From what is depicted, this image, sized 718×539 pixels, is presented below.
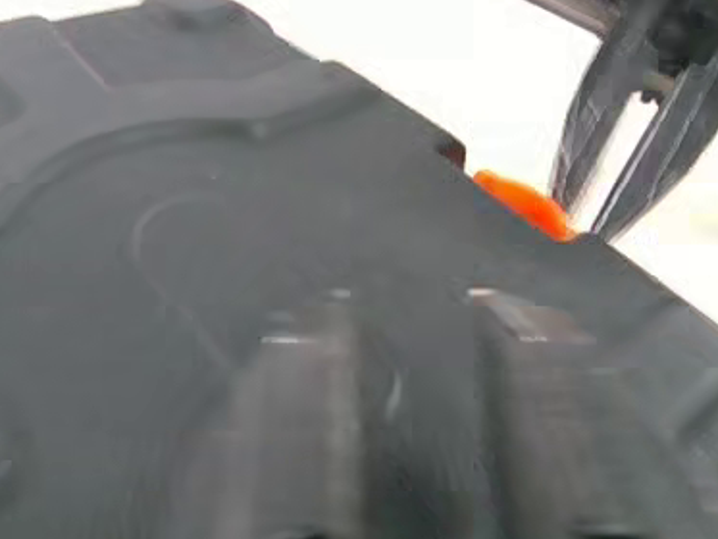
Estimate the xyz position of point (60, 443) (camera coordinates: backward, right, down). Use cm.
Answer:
(-10.2, -4.0, 2.4)

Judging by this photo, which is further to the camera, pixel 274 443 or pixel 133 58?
pixel 133 58

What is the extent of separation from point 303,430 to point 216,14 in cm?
15.6

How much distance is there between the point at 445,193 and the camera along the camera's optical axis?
15.2cm

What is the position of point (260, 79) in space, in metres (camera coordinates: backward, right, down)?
(-0.175, -0.023, -0.044)

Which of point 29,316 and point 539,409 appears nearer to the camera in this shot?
point 539,409

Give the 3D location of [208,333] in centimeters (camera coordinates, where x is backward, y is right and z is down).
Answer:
(-11.7, -2.3, 1.0)

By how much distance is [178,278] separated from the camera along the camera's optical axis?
0.13m

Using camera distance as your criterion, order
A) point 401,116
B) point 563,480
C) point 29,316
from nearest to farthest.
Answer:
point 563,480
point 29,316
point 401,116

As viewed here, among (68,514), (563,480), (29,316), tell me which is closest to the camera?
(563,480)

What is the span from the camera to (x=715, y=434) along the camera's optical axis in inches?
4.42

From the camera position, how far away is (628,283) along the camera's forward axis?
5.36 inches

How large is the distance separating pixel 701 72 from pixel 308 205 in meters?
0.11

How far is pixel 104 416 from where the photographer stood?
105mm

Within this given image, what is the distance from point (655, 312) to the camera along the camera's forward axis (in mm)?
130

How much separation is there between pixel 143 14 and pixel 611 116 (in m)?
0.12

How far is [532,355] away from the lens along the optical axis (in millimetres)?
87

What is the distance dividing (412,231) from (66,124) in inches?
3.13

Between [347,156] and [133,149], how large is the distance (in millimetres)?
44

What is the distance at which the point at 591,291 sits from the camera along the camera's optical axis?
13.5 centimetres

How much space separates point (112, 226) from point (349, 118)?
57mm

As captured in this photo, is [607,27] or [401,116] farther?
[607,27]

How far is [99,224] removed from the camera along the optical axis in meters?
0.14
